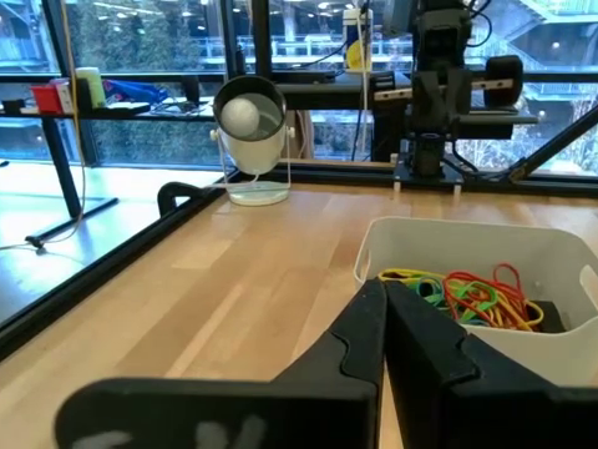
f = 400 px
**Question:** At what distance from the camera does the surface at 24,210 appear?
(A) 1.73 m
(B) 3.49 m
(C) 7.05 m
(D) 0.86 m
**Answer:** B

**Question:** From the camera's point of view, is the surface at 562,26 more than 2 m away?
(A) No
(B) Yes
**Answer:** B

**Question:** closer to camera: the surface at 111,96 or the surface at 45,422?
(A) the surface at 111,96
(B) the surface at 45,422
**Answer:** B

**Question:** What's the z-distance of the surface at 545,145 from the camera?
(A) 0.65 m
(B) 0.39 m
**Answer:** A

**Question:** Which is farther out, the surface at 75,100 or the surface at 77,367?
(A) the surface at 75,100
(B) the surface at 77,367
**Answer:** A

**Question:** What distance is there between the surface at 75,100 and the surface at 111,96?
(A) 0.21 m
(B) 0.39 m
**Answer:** A

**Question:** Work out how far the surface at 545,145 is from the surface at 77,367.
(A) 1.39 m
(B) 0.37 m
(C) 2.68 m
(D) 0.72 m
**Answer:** D

